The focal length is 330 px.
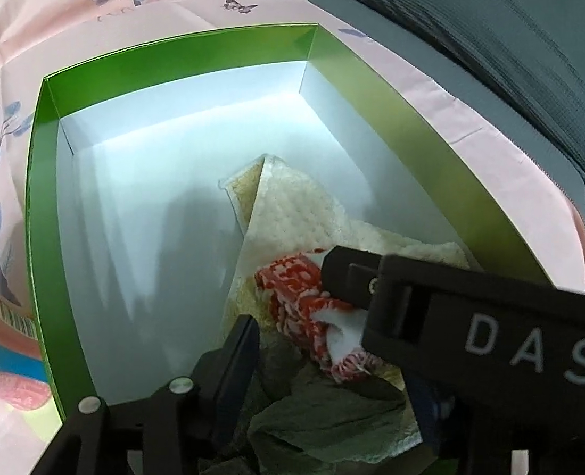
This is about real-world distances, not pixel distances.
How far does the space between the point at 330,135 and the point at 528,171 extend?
270mm

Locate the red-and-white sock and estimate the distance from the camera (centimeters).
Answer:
(309,313), 11.4 centimeters

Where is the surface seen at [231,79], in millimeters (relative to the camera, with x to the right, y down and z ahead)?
(-50, -121, 228)

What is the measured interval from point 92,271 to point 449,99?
420 millimetres

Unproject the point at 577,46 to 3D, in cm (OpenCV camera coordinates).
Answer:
(45.9, -32.8, 31.2)

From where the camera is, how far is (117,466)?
0.055 metres

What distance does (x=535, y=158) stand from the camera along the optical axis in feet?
1.176

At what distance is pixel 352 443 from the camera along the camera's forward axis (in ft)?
0.303

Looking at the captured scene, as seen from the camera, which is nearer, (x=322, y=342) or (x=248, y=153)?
(x=322, y=342)

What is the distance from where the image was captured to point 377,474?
107mm

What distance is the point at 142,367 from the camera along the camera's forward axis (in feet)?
0.456

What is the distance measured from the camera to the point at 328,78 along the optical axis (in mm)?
225

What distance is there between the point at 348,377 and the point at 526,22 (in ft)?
1.944

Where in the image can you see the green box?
(36, 224)

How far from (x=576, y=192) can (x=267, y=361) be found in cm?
53.6

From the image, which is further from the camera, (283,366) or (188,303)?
(188,303)

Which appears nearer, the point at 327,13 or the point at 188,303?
the point at 188,303

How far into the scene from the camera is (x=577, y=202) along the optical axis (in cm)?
35.9

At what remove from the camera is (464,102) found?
0.379 metres
